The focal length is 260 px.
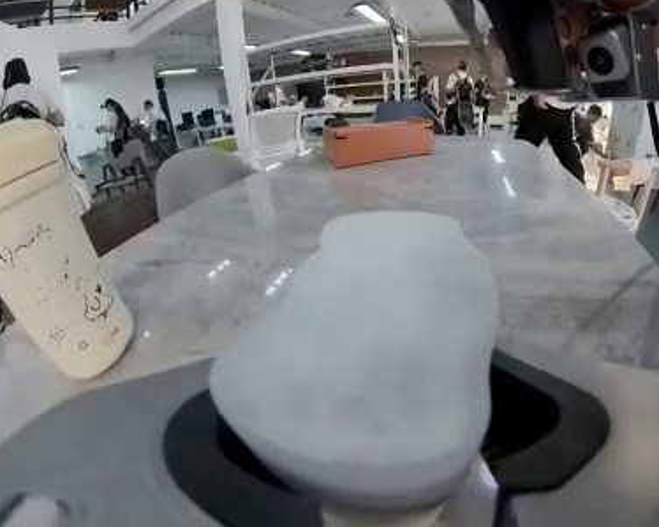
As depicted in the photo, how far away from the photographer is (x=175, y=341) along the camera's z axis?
8.38 inches

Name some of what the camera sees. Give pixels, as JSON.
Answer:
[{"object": "cream cup", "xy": [36, 251]}, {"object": "lid", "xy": [363, 349]}]

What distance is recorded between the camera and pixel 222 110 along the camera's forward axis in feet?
19.445

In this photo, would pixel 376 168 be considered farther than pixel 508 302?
Yes

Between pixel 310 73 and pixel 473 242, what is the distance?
3023 millimetres

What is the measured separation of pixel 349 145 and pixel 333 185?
0.128 m

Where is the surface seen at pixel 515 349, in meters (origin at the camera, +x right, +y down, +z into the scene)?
(0.118, 0.062, 0.149)

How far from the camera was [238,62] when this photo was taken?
268.5 centimetres

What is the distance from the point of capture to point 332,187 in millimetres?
452

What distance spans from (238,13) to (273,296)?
12.782ft

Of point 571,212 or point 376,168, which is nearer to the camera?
point 571,212

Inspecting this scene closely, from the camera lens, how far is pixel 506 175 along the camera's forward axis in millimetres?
397

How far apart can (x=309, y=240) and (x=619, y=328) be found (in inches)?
12.08

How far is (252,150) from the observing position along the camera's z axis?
6.123 ft

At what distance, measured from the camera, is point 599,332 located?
133 millimetres

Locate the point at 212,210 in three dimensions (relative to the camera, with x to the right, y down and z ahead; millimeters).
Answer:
(-200, -83, 440)

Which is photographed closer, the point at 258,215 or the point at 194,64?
the point at 258,215

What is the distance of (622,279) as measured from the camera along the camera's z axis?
15.6 cm
